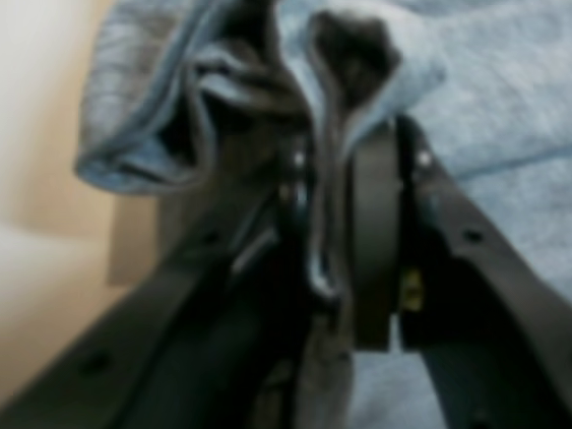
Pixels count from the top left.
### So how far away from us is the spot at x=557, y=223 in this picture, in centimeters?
I'd estimate 14.7 cm.

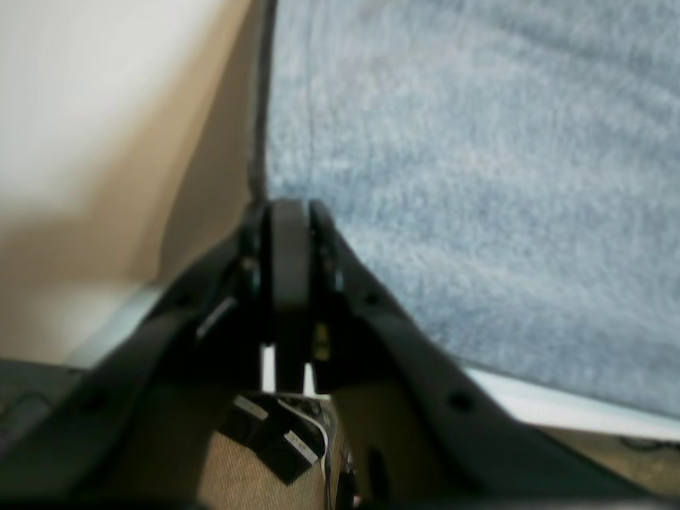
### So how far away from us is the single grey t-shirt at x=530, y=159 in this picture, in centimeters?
I'd estimate 22.1 cm.

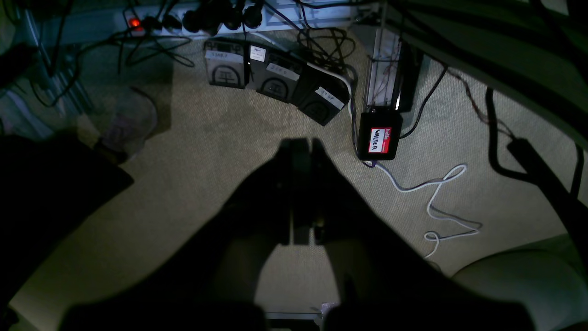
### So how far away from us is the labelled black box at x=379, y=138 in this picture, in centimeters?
I'd estimate 64.2 cm.

